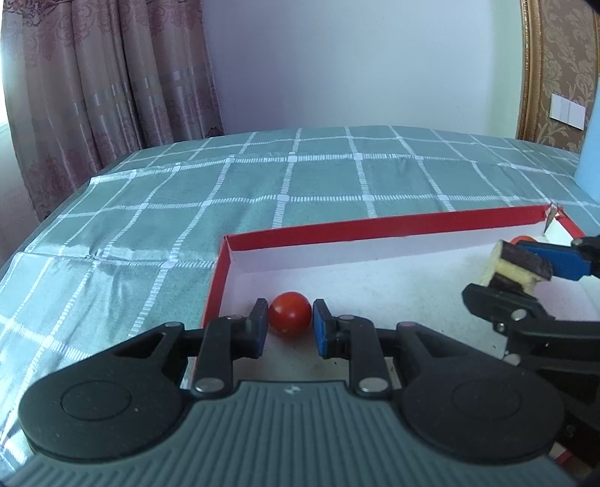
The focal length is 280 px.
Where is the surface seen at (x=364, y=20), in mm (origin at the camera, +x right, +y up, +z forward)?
(261, 784, 762)

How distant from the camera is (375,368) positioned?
0.220 ft

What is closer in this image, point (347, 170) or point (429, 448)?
point (429, 448)

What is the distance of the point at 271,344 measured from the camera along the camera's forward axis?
0.541 feet

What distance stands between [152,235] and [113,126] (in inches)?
25.24

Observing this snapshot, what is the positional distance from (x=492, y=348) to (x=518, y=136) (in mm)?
976

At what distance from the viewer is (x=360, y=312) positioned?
6.99 inches

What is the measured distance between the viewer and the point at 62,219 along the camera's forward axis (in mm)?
339

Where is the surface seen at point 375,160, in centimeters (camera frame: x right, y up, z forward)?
(11.8, 10.9, 37.5)

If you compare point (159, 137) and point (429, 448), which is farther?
point (159, 137)

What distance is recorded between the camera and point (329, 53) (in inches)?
35.00

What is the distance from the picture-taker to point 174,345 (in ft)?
0.261

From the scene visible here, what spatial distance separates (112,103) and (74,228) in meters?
0.556

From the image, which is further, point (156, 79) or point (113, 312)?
point (156, 79)

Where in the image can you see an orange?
(523, 238)

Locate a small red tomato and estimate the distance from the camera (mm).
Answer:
(290,313), 145 mm

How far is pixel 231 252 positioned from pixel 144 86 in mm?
878

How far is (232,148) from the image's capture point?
0.471 metres

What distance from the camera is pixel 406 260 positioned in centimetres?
21.0
